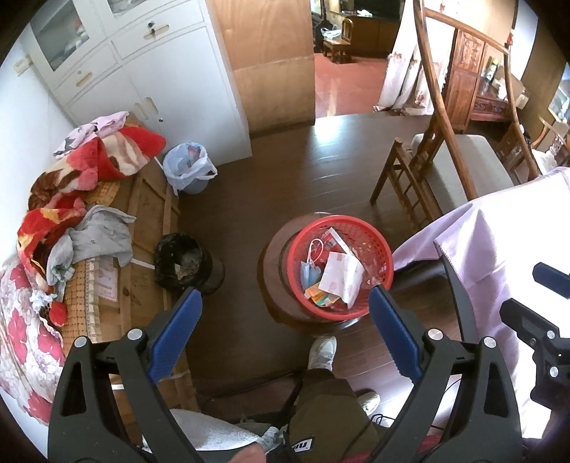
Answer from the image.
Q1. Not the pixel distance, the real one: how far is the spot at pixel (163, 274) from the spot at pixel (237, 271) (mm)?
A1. About 356 mm apart.

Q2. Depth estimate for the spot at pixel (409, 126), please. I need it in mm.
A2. 1387 mm.

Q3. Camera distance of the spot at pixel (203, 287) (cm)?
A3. Its depth is about 86.9 cm.

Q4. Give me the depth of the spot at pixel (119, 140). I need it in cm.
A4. That's 59.3 cm.

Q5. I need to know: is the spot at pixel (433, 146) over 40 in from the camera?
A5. no

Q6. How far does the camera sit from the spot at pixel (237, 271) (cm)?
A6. I'd estimate 101.8 cm.

